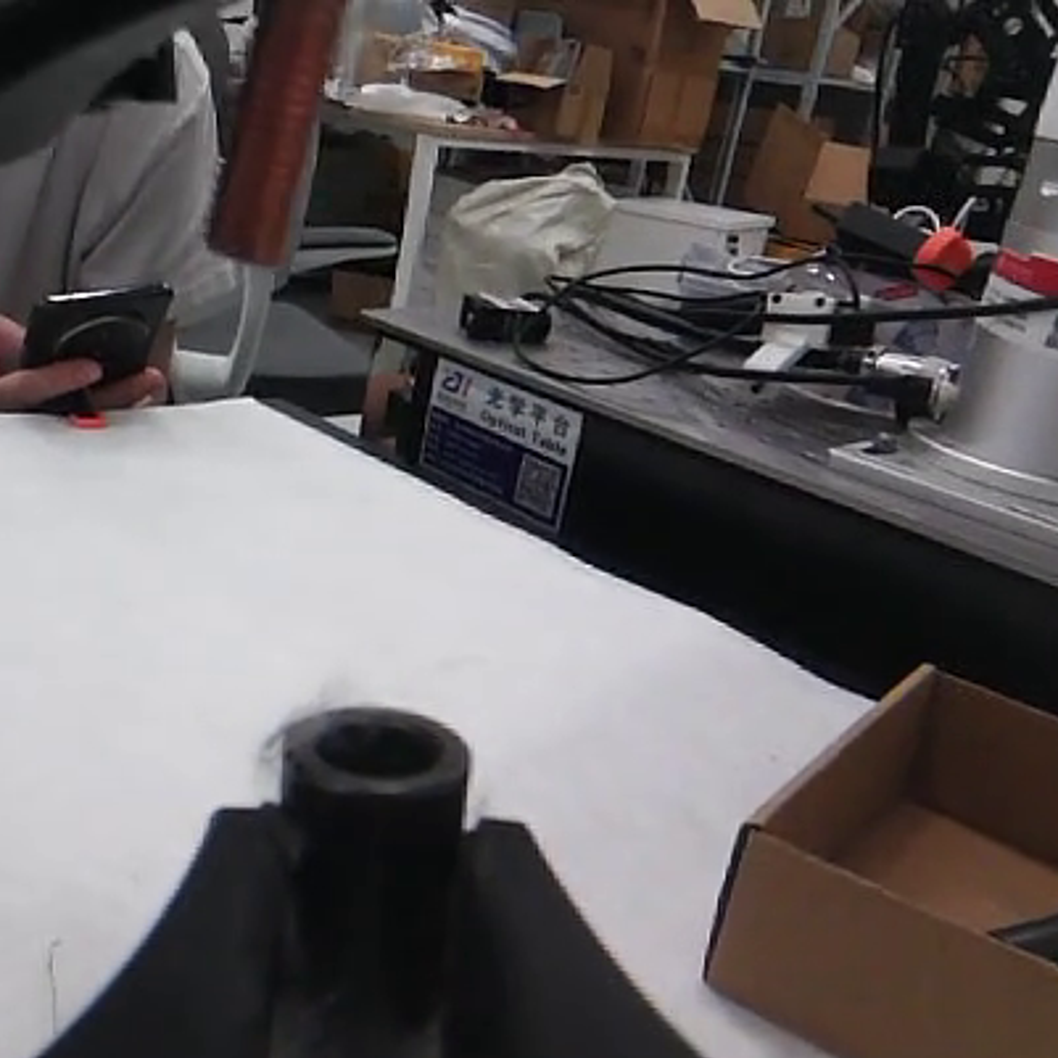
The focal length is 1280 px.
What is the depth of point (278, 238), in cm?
13.5
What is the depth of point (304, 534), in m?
0.597
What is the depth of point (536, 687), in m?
0.488
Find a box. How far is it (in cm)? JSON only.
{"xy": [858, 924], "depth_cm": 31.2}
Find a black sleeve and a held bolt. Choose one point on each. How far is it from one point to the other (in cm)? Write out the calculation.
Black sleeve: pixel (373, 911), depth ≈ 11.2 cm
Held bolt: pixel (278, 117), depth ≈ 12.9 cm
Offset across the image ≈ 7.6 cm
Depth offset = 12.9 − 11.2 = 1.7 cm
Straight-line distance = √(offset across the image² + depth offset²) = √(7.6² + 1.7²) = 7.8 cm
